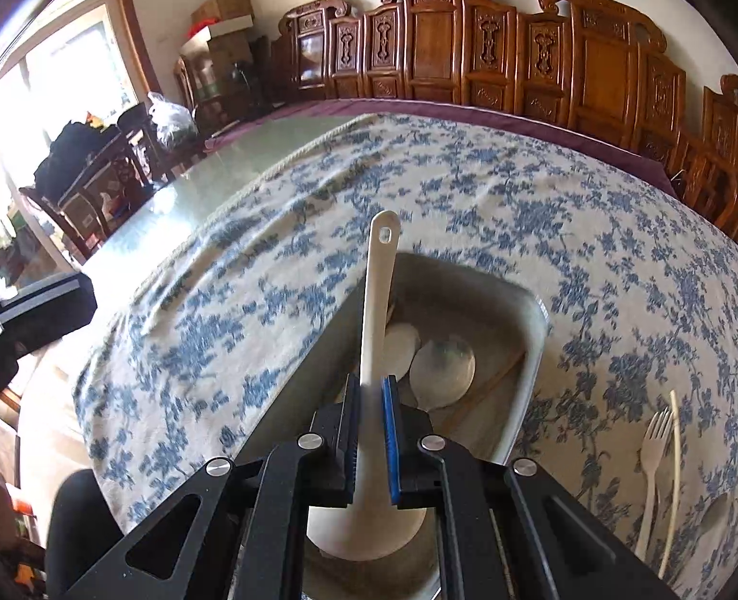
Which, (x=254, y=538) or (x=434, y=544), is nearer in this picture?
(x=254, y=538)

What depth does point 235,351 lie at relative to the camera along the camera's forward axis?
0.24m

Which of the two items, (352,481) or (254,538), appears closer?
(254,538)

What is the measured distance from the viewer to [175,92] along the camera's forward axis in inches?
49.11

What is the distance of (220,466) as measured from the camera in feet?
0.21

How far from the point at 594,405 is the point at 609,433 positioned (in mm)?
26

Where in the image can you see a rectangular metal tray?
(536, 343)

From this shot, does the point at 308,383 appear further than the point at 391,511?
Yes

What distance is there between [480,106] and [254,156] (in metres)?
0.92

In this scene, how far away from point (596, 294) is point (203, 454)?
36.5 cm

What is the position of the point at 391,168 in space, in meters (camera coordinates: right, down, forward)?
(0.032, -0.192, 0.402)

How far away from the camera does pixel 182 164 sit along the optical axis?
4.302ft

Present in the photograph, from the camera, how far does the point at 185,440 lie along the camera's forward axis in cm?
18.9

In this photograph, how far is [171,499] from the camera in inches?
1.88

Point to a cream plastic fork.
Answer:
(654, 449)

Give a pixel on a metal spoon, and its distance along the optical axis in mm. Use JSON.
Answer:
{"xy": [443, 370], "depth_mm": 188}

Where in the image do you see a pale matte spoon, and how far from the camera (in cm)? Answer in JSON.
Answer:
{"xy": [398, 345], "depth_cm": 20.5}

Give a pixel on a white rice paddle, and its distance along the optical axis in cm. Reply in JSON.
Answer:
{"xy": [379, 295], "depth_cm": 14.3}

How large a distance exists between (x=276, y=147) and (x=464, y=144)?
0.39 meters

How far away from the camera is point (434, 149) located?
1.418 feet

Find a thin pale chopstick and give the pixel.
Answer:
[676,468]

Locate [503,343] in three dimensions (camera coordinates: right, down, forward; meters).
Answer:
(0.099, 0.031, 0.201)

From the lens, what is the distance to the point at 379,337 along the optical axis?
0.447 feet
